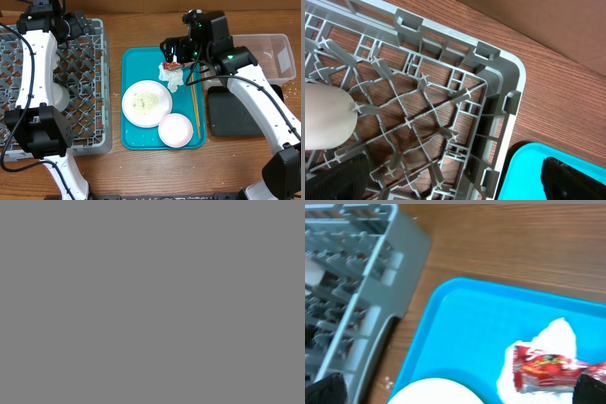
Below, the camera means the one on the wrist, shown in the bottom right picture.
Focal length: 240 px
If we only count the gripper's forward direction, how far is the napkin @ column 549, row 339 from the fingertips? No need to be exact.
I'd say 171 millimetres.
How far must the arm move sideways so the gripper is aligned with the red wrapper @ column 571, row 368? No need to be exact.
Looks like 125 millimetres to the right.
70 millimetres forward along the gripper axis — would that still leave it short of the red wrapper @ column 571, row 368?
yes
Must the end effector translate rightward to align with the napkin @ column 549, row 339?
yes
